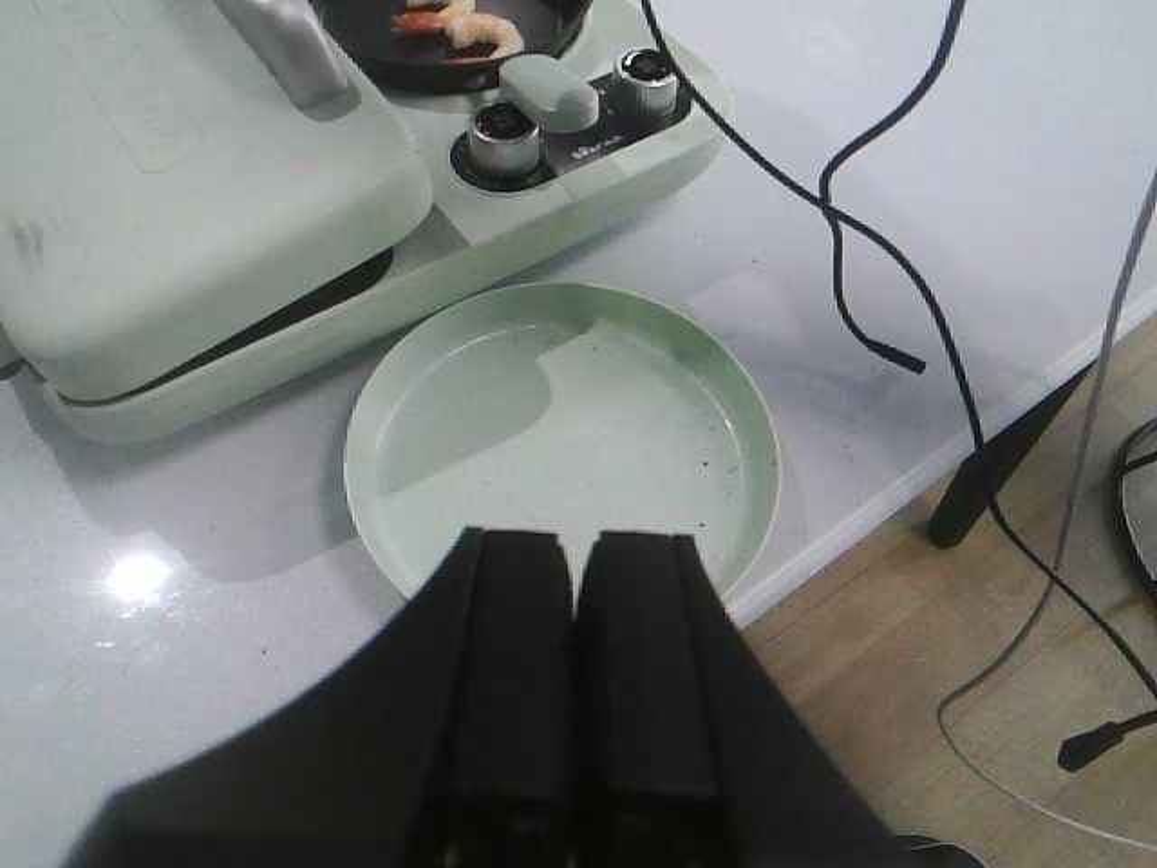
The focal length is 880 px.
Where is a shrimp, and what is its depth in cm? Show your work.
Location: (463, 35)
Edge pixels: (451, 41), (517, 30)
Span in pixels = sqrt((517 - 451)^2 + (41 - 30)^2) = 67 px
Actual span ≈ 3.6 cm
Depth = focal length * actual span / span in pixels = 880 * 3.6 / 67 = 47.3 cm
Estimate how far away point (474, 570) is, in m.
0.10
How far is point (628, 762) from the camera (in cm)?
7.3
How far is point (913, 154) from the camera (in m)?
0.53
